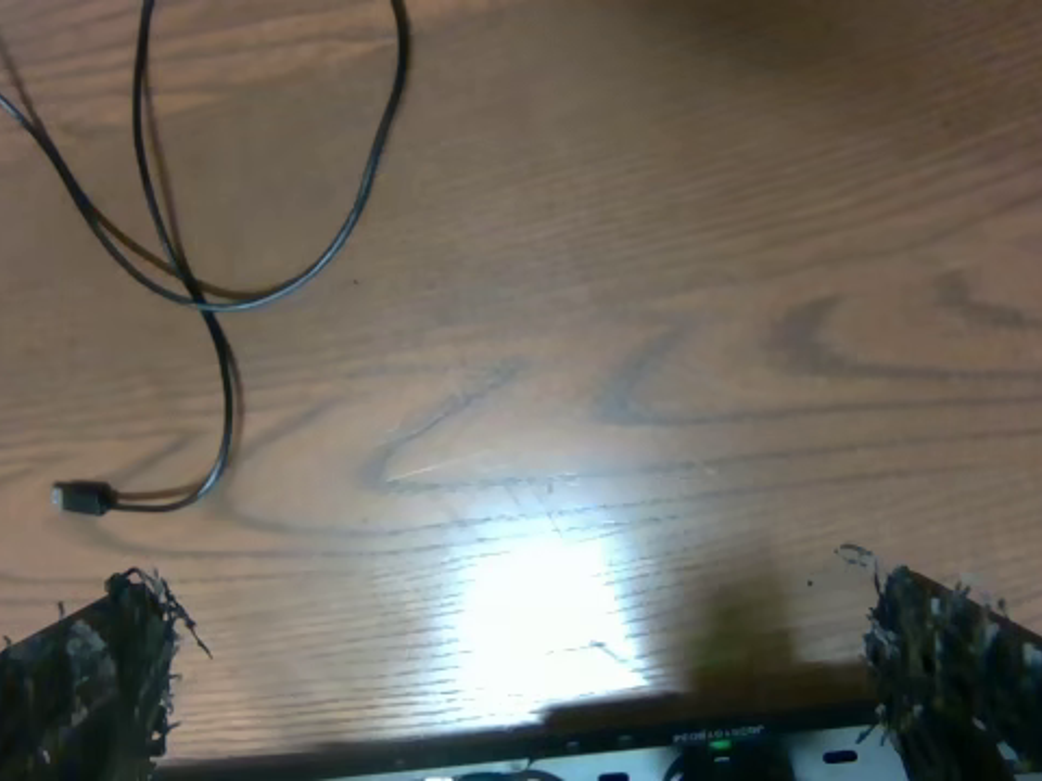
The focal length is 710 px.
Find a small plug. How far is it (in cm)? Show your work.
Position in the image: (87, 497)
Opposite edges: (53, 498), (116, 498)
Size in pixels = 116 − 53 = 63 px
Real size ≈ 3.7 cm
Distance from the camera = focal length × real size ÷ size in pixels = 710 × 3.7 ÷ 63 = 41.7 cm
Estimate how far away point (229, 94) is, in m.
0.388
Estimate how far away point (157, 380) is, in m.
0.412
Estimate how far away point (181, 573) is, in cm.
42.1
